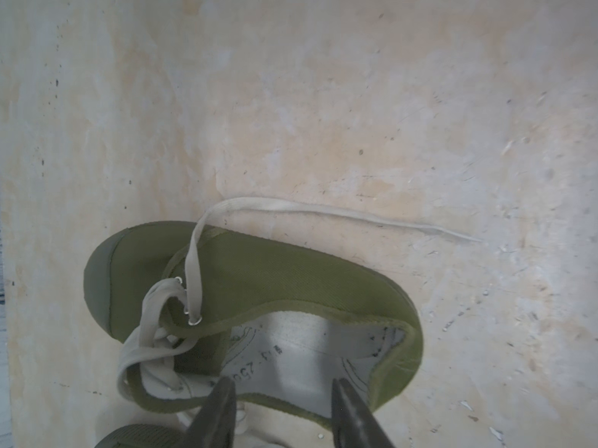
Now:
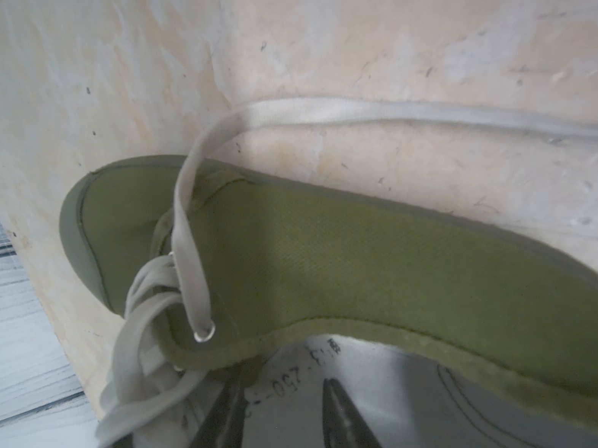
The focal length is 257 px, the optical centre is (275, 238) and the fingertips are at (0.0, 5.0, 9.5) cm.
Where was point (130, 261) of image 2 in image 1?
[135, 290]
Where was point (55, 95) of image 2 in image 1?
[103, 182]
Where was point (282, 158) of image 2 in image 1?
[251, 228]
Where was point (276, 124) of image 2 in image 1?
[249, 209]
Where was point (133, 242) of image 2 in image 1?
[141, 276]
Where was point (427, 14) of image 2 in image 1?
[320, 169]
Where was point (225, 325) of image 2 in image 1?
[209, 315]
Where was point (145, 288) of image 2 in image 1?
[160, 288]
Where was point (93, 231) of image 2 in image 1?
[116, 267]
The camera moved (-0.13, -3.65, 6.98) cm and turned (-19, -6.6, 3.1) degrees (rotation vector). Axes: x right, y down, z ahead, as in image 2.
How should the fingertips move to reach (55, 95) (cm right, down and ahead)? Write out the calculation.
Match in image 1: (103, 182)
Lens distortion: small
Corrected for the turn = (103, 182) rotated by (19, 6.6, -3.1) degrees = (119, 100)
Shift in x = 119 − 55 = 64 px
Pixels from centre = 119 − 275 = -156 px
Depth = (focal length × move right − pixels from centre × move ahead) / shift = (257 × (-0.13) − (-156) × 6.98) / 64 = (-33.41 − (-1088.88)) / 64 = 1055.47 / 64 = 16.5 cm
Right of the camera ≈ -14.2 cm
Down from the camera ≈ -8.6 cm
From the fingertips = (right, down, depth) − fingertips = (-14.2, -8.6, 16.5) − (0.0, 5.0, 9.5) = (-14.2, -13.6, 7.0) cm
Would the fingertips close on that exact spot? no
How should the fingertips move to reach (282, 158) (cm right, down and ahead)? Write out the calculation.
Match in image 1: (251, 228)
Lens distortion: small, but non-square pixels can throw off triangulation
Depth ≈ 11.8 cm
Right of the camera ≈ 0.3 cm
Down from the camera ≈ -3.5 cm
From the fingertips = (right, down, depth) − fingertips = (0.3, -3.5, 11.8) − (0.0, 5.0, 9.5) = (0.3, -8.5, 2.3) cm
Would the fingertips close on that exact spot? no
